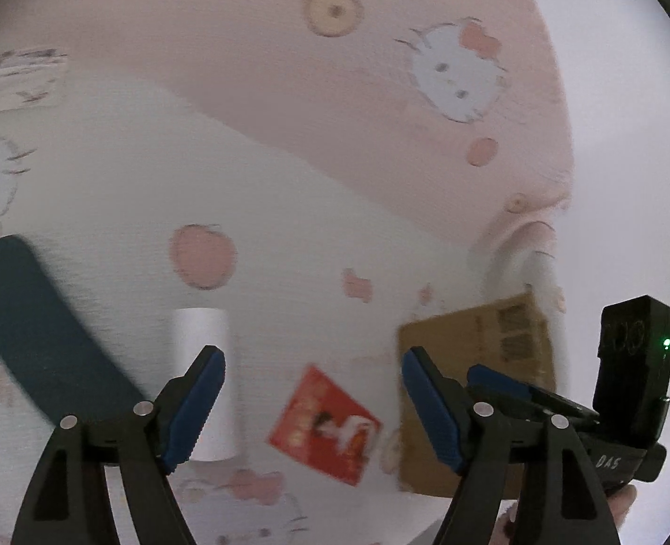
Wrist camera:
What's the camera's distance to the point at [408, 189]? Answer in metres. 0.444 meters.
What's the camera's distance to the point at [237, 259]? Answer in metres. 0.244 meters.
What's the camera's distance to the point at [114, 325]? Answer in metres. 0.154 meters.
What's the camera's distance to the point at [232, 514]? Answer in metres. 0.168 meters.
